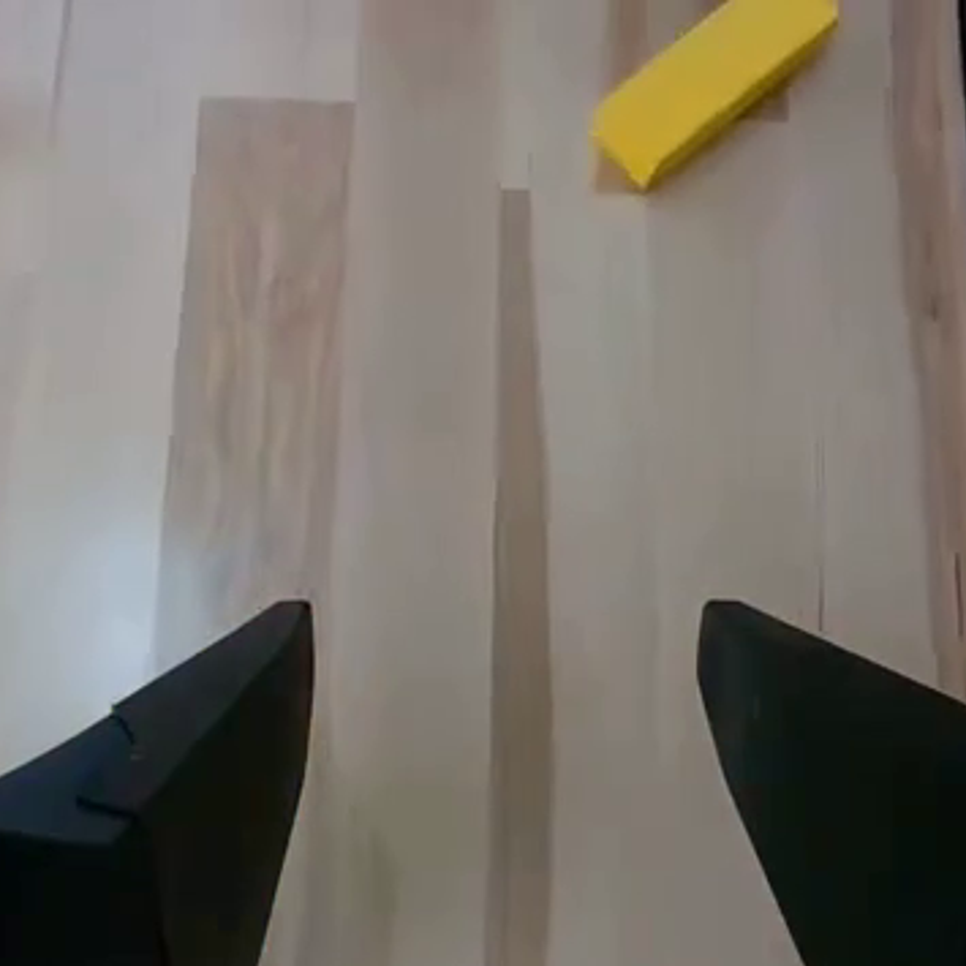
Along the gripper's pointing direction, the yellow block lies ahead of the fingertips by 17.6 centimetres.
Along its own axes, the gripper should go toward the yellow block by 6.5 centimetres right and 7.8 centimetres up.
